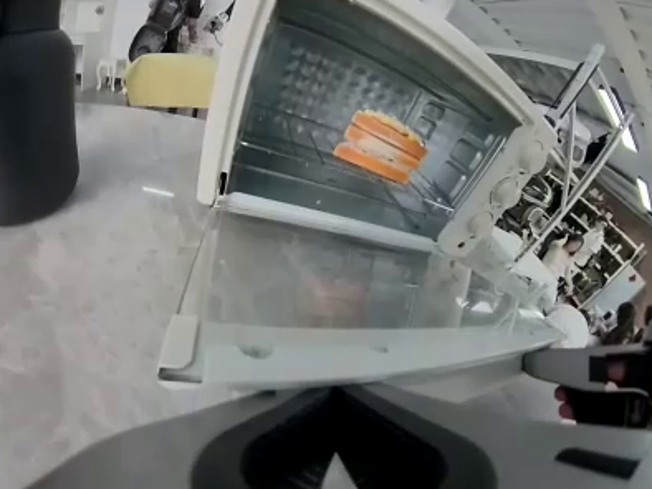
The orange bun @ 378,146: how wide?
I'd say 7.3 cm.
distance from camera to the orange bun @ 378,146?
Roughly 29.3 cm from the viewpoint.
